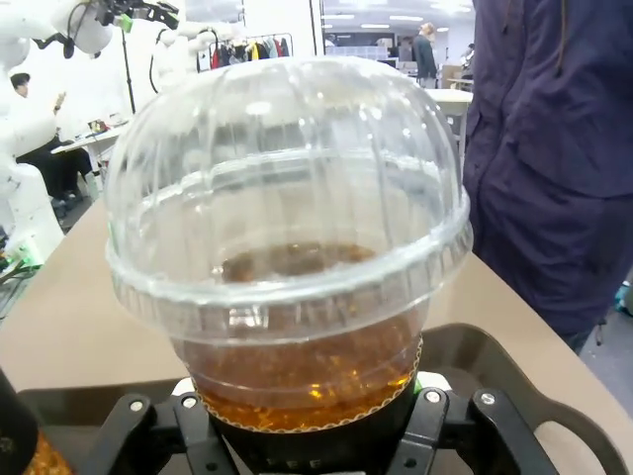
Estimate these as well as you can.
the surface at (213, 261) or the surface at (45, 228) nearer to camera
The surface at (213, 261) is in front.
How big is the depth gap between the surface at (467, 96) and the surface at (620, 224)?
Around 166.1 cm, I think.
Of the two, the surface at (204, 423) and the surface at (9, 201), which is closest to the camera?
Closer: the surface at (204, 423)
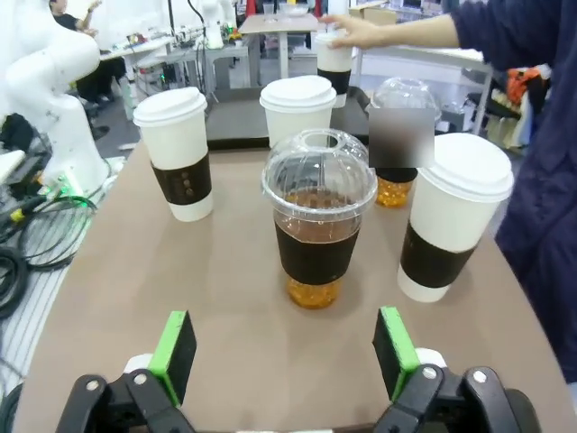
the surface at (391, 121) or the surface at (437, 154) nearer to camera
The surface at (437, 154) is in front.
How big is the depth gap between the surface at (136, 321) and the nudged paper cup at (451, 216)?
Around 7.4 cm, I think.
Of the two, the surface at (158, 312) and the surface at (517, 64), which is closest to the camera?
Closer: the surface at (158, 312)
